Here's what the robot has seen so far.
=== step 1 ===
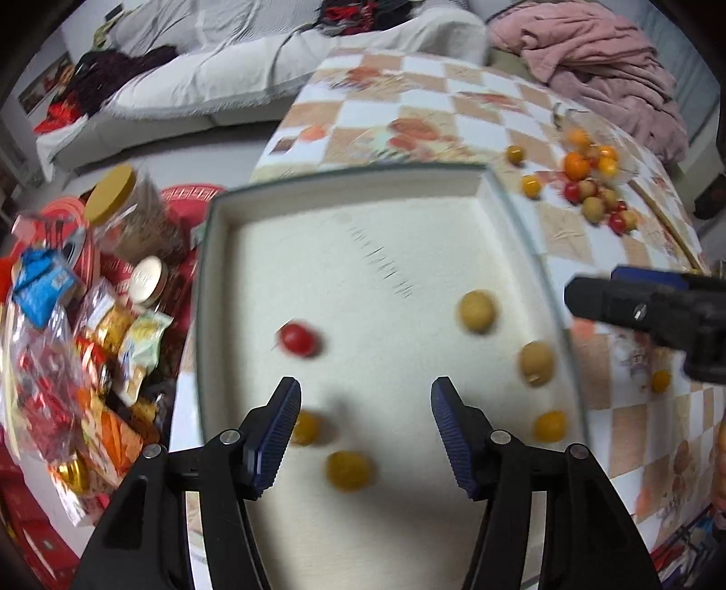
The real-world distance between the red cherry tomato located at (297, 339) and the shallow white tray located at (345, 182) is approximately 11.4 centimeters.
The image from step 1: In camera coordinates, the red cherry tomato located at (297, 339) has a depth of 14.7 centimeters.
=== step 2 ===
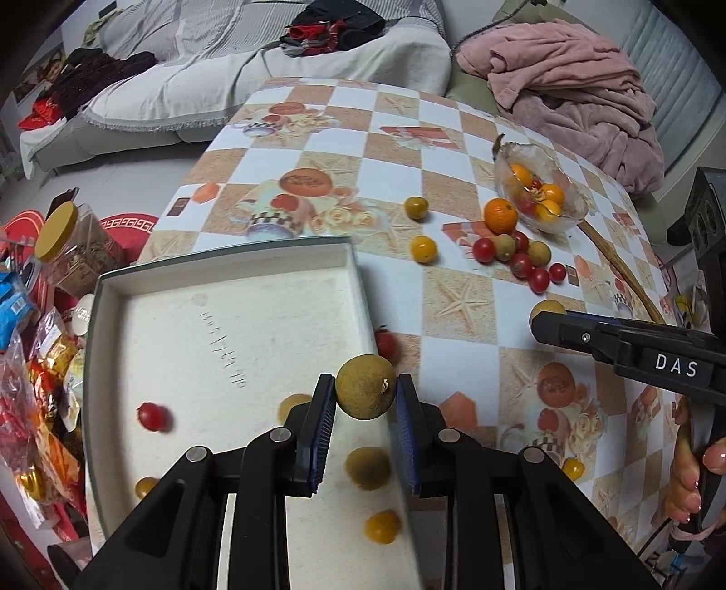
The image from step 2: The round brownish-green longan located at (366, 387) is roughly 2.5 centimeters across.
